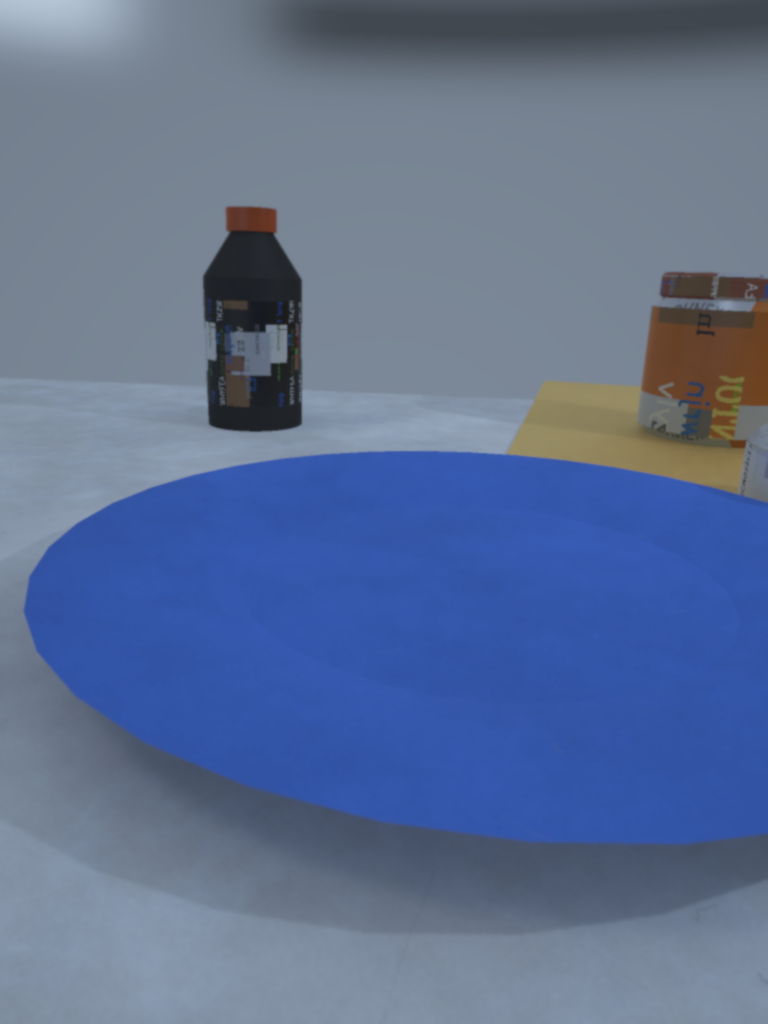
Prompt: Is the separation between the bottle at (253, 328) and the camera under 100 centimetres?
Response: Yes

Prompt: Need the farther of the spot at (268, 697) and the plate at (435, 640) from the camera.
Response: I'd go with the plate at (435, 640).

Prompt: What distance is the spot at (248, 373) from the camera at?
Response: I'd say 44.4 centimetres.

